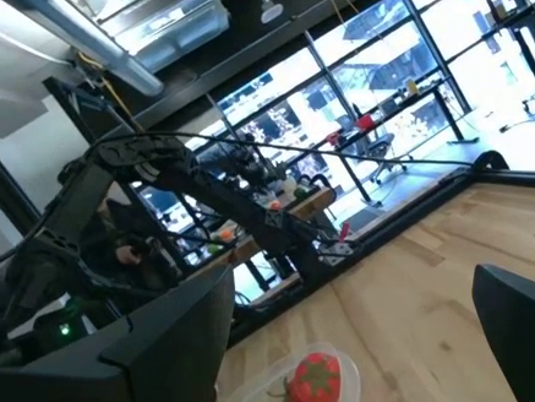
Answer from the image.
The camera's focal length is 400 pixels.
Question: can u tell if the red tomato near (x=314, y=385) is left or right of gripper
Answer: Left, judging by the image.

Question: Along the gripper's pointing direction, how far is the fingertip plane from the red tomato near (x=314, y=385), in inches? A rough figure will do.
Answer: Roughly 9 in ahead of the tips.

